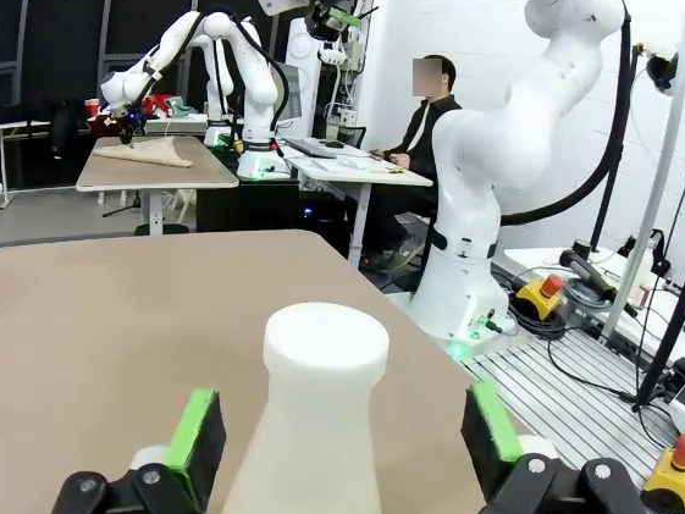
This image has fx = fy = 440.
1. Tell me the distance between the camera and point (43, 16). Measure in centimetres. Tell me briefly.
Somewhere near 306.9 cm.
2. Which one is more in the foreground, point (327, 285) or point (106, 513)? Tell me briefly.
point (106, 513)
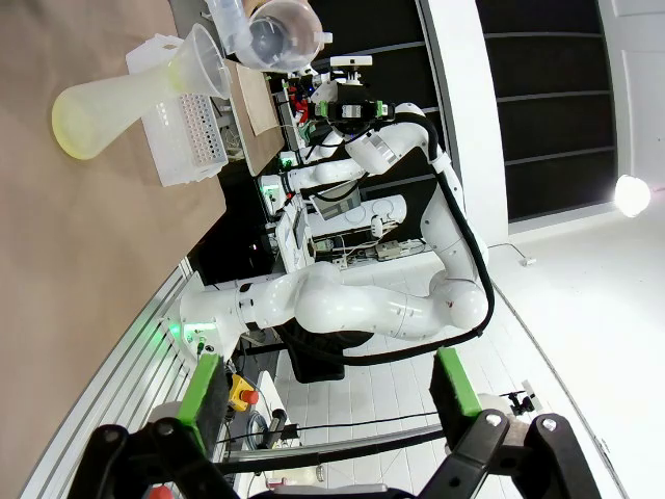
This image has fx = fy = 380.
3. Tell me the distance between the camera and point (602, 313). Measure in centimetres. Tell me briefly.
Somewhere near 279.2 cm.
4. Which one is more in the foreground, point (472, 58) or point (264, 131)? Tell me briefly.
point (264, 131)
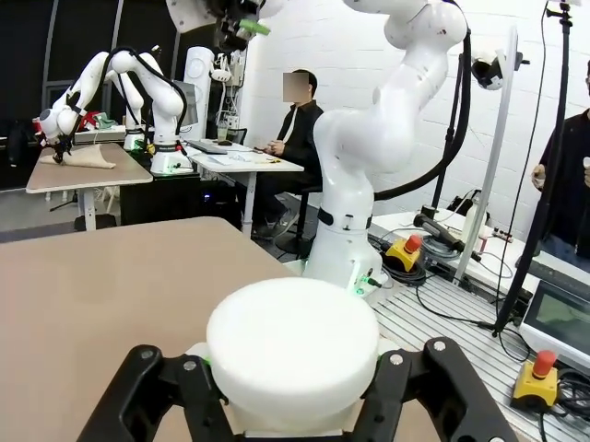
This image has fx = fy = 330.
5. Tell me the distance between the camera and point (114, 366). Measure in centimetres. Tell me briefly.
Somewhere near 29.1 cm.
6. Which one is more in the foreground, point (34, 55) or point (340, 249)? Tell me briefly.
point (340, 249)
